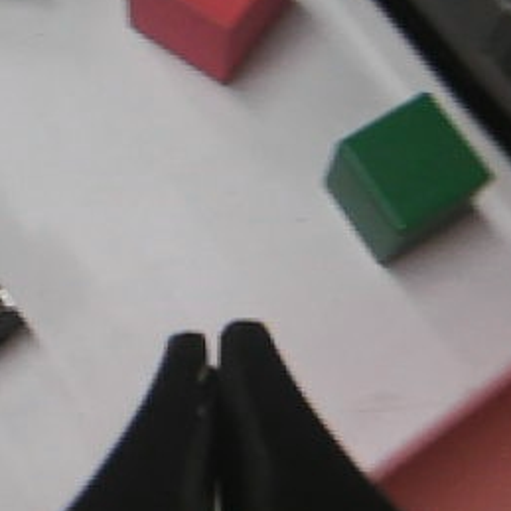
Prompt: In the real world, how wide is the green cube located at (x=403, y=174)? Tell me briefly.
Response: Somewhere near 6 cm.

